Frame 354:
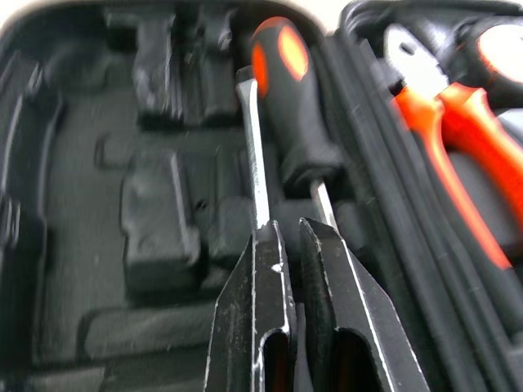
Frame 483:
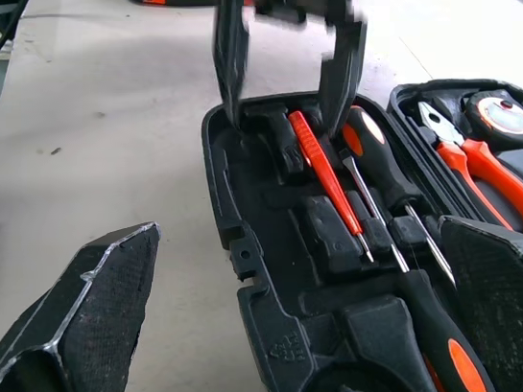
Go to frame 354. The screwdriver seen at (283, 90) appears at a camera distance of 5.0 inches.
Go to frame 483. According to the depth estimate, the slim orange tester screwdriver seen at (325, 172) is 9.3 inches from the camera.
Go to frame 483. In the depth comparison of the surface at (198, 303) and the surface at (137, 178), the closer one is the surface at (198, 303).
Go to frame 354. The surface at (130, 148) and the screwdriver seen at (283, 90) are 2.5 inches apart.
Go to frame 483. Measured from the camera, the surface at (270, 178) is 9.6 inches away.
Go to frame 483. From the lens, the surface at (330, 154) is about 10.1 inches away.
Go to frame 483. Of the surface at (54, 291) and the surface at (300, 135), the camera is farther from the surface at (300, 135).
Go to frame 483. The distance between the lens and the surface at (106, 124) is 10.7 inches.
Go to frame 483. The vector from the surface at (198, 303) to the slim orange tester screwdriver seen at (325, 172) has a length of 4.3 inches.
